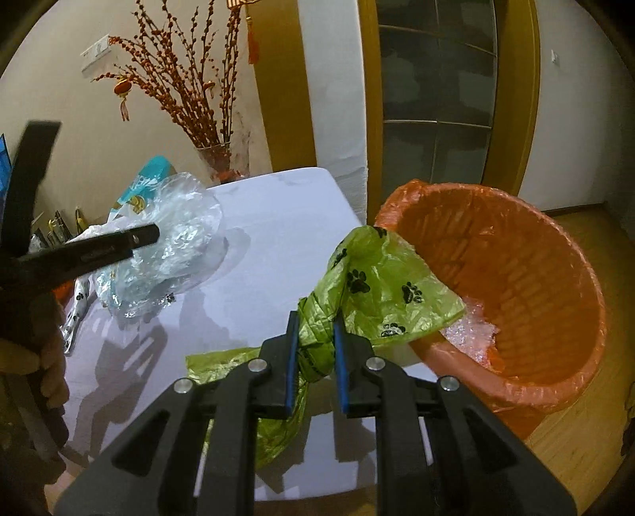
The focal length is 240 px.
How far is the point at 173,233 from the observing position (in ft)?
0.680

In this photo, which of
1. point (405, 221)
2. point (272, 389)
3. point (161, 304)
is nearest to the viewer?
point (272, 389)

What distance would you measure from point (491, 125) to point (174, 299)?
1728mm

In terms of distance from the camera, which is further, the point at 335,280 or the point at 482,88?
the point at 482,88

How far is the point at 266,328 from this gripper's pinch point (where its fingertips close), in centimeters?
5.6

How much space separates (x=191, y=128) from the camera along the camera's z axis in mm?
427

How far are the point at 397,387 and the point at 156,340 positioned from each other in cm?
18.7

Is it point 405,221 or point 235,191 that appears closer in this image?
point 405,221

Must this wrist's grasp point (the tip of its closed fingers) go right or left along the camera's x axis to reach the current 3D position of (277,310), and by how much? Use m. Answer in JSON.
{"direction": "left", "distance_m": 0.030}

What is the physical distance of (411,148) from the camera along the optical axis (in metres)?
1.157

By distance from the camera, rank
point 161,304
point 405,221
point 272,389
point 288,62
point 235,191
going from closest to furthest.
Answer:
point 272,389
point 161,304
point 405,221
point 235,191
point 288,62

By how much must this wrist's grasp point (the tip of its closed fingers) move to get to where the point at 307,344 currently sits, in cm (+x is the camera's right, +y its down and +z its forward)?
(-0.5, 0.2, -2.5)

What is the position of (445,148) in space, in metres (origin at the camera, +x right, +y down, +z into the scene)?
(0.751, -0.643, 1.165)

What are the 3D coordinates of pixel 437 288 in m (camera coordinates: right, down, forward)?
(0.075, 0.018, 0.137)

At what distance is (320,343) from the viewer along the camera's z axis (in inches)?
4.10

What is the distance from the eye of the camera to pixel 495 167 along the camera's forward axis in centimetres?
114.4

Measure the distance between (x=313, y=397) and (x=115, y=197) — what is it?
3.781 feet

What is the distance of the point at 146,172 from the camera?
0.213 metres

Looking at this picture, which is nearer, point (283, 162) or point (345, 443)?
point (345, 443)

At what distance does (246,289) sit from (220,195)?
0.204m

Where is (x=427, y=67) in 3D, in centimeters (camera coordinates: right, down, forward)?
(55.7, -95.5, 83.8)

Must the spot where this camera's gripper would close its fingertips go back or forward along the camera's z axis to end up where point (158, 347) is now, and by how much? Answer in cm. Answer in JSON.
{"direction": "forward", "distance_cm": 3.0}

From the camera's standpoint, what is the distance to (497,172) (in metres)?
1.144

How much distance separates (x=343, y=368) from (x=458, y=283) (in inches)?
13.62

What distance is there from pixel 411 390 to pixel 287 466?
0.093m

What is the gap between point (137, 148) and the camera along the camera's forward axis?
2.239 feet

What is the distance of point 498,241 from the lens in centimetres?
28.0
